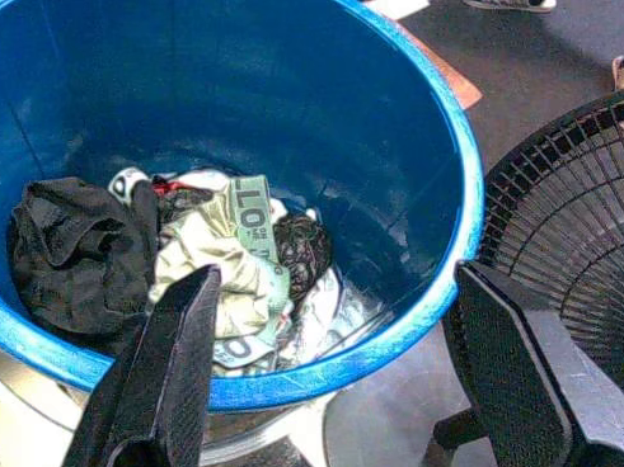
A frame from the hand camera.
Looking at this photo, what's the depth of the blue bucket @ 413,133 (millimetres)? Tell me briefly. 350 mm, roughly.
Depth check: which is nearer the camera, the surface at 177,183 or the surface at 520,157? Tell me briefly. It's the surface at 520,157.
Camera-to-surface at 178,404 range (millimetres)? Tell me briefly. About 78 mm.
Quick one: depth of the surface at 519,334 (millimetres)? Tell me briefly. Roughly 85 mm.
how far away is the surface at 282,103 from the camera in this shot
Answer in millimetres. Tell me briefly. Roughly 438 mm from the viewpoint.
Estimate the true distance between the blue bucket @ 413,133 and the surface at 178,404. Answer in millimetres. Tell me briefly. Around 301 mm.
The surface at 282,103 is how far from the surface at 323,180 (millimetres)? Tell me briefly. About 80 mm apart.
